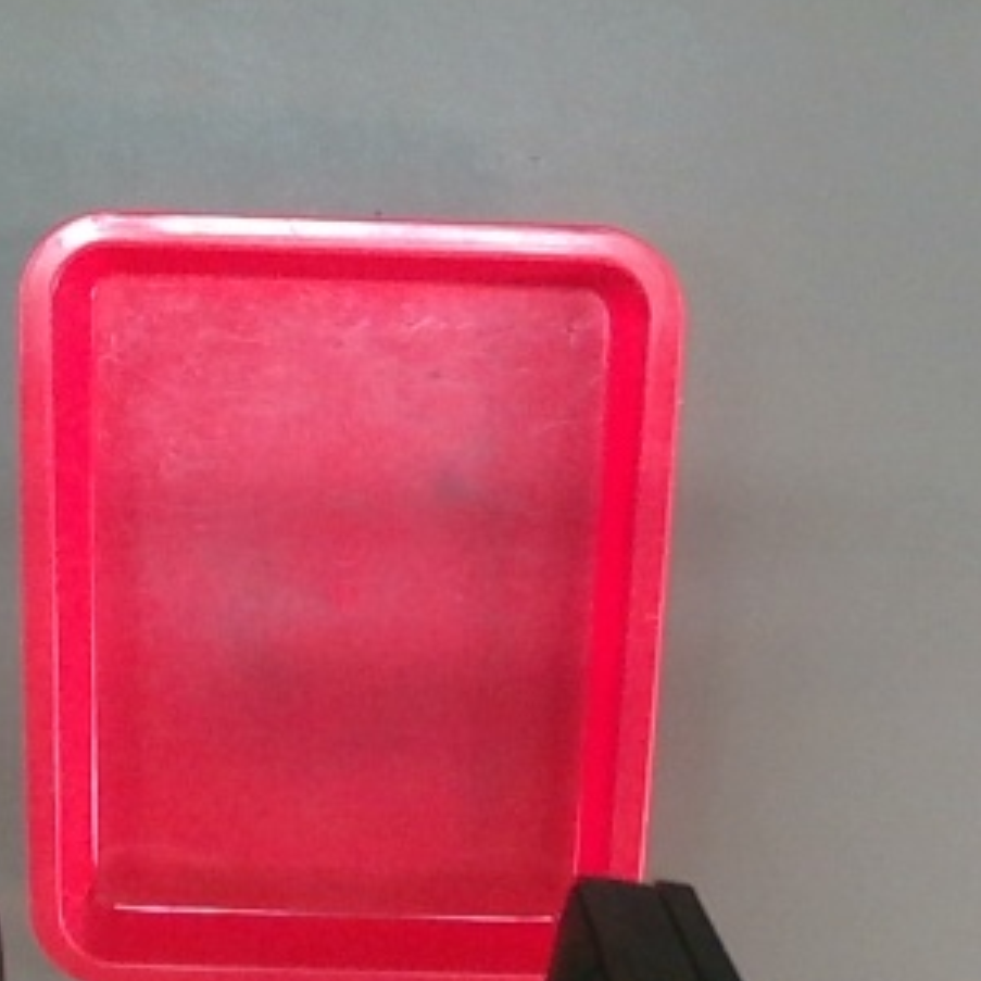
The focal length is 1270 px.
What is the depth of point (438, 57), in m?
0.511
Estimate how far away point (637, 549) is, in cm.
52.0
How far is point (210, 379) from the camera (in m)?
0.531
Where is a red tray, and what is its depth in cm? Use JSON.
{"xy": [347, 461], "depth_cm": 53.7}
